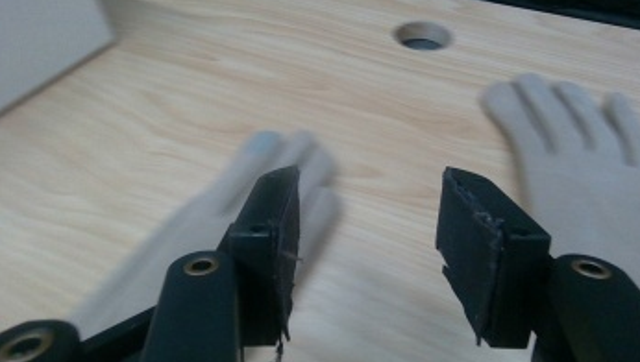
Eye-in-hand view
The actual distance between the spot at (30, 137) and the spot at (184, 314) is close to 28.3 centimetres.
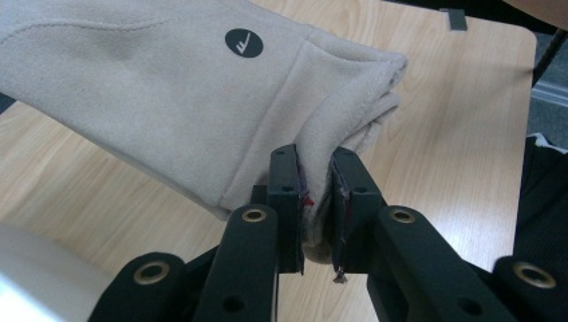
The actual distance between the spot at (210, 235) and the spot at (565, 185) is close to 37.4 centimetres.
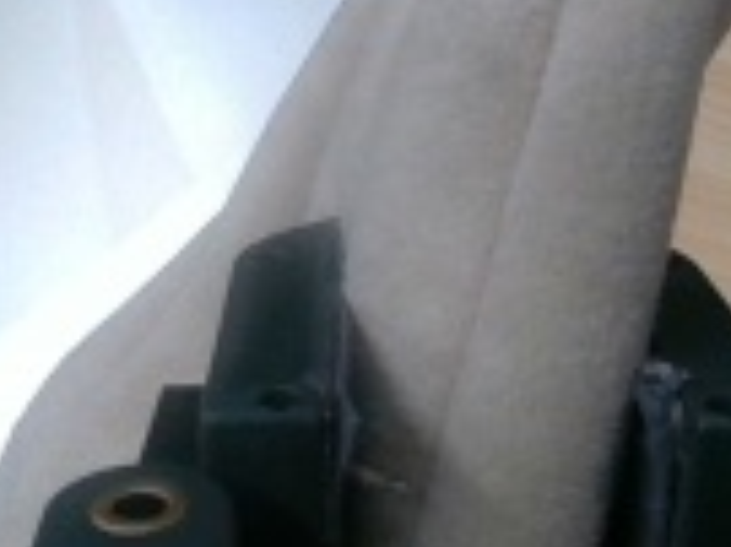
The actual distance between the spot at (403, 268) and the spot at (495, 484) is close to 1.7 centimetres.
